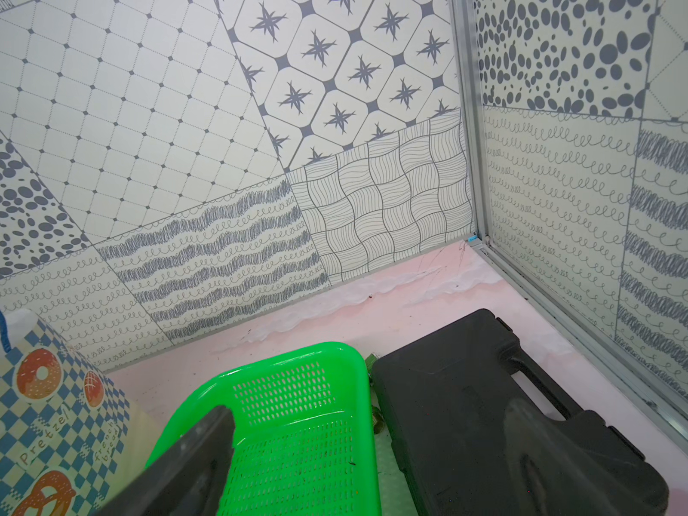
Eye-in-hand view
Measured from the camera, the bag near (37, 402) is 0.295 m away.
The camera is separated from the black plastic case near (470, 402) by 0.303 m.
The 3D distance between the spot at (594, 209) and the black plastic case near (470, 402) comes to 0.293 m.
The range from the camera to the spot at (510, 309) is 0.462 m.
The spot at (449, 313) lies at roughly 0.501 m from the camera.
